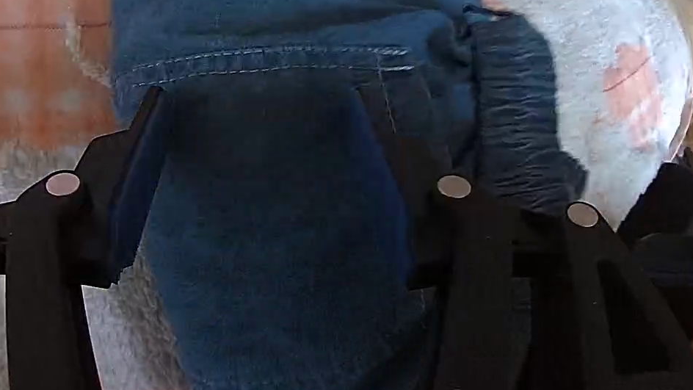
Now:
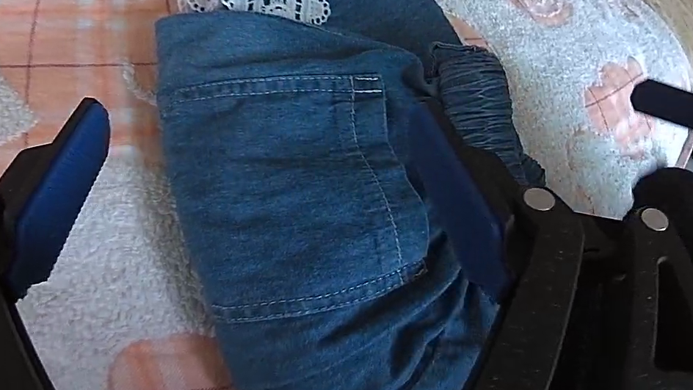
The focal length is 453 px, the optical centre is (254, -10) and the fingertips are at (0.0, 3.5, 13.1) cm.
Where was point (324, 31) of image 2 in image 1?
out of view
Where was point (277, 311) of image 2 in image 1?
out of view
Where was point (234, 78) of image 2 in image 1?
[218, 49]
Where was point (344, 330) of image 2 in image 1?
out of view
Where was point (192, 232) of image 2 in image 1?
[162, 267]
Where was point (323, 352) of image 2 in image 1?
out of view
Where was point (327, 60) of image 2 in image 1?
[345, 26]
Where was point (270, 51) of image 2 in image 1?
[268, 11]
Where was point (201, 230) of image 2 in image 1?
[175, 265]
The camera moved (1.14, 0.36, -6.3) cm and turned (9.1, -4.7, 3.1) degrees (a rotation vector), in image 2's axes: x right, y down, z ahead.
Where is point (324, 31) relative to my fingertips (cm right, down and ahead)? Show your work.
In image 1: out of view, so can't triangulate
Depth: about 21.1 cm
Right of the camera = (x - centre x) * depth / focal length = (324 - 254) * 21.1 / 453 = 3.3 cm
Down from the camera = (y - centre y) * depth / focal length = (31 - (-10)) * 21.1 / 453 = 1.9 cm
Offset = (right, down, depth) - fingertips = (3.3, 1.9, 21.1) - (0.0, 3.5, 13.1) = (3.3, -1.6, 8.0) cm
Between the fingers? no
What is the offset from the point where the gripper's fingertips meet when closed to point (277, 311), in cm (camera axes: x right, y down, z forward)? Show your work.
In image 1: out of view, so can't triangulate
Depth: about 12.4 cm
Right of the camera: about 0.8 cm
Down from the camera: about 10.8 cm
Offset = (right, down, depth) - fingertips = (0.8, 10.8, 12.4) - (0.0, 3.5, 13.1) = (0.8, 7.3, -0.7) cm
Between the fingers? no
